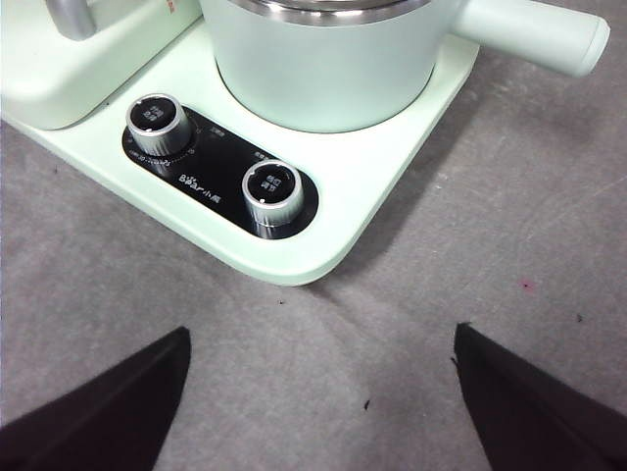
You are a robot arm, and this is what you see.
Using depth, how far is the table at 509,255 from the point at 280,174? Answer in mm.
172 millimeters
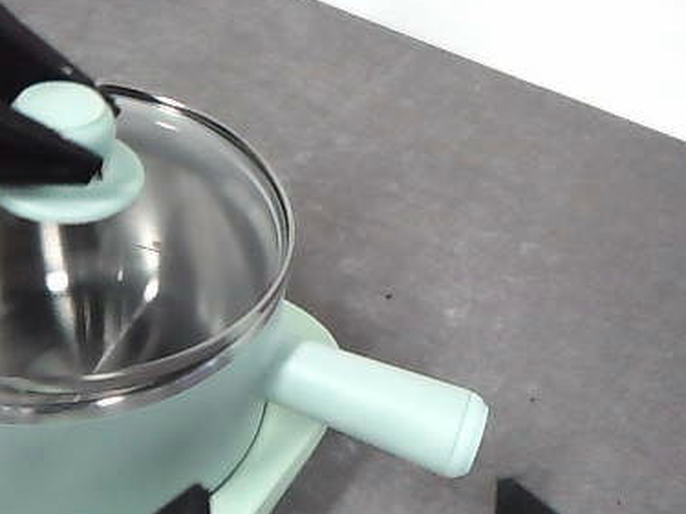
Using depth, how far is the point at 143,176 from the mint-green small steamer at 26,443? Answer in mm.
101 millimeters
